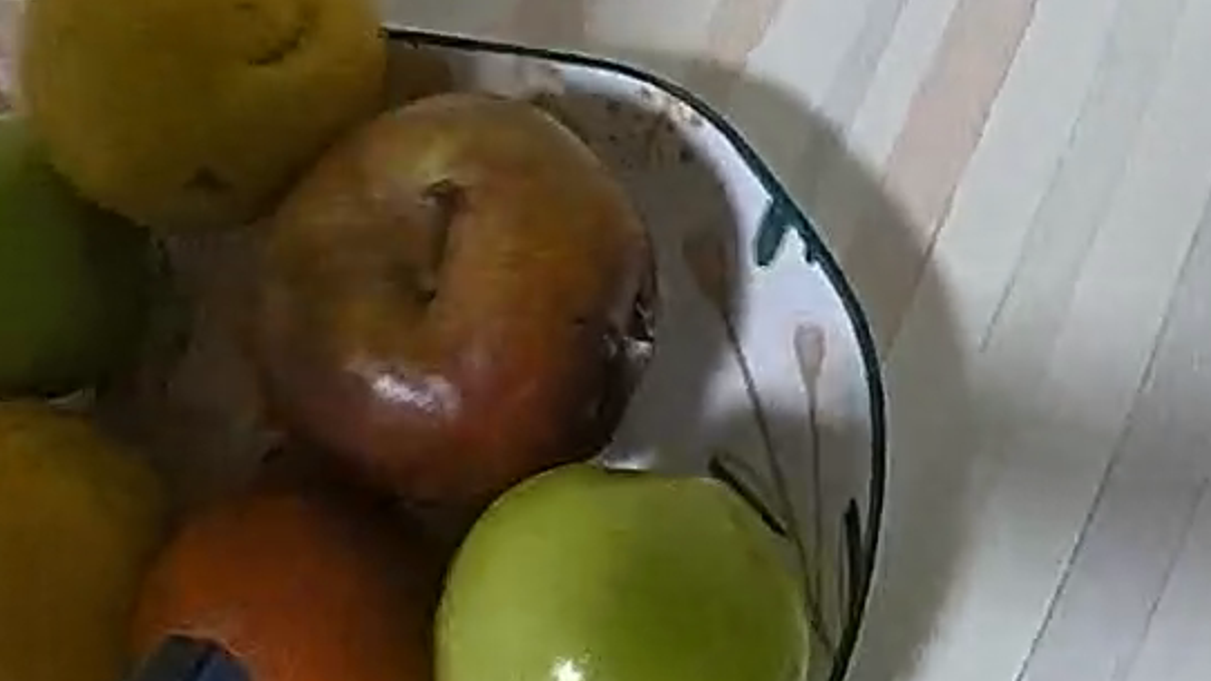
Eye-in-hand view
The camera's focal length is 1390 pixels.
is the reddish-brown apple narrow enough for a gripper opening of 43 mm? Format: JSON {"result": false}
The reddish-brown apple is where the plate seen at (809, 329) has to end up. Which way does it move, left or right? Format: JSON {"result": "left"}
